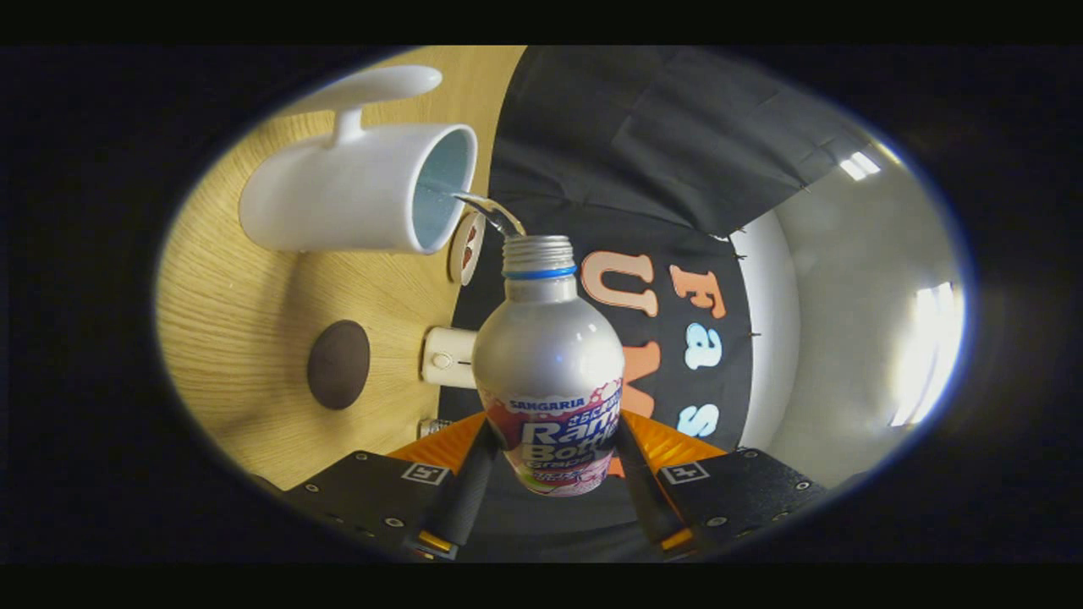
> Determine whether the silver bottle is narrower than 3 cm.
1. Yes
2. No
2
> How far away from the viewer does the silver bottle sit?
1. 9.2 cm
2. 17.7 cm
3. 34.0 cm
1
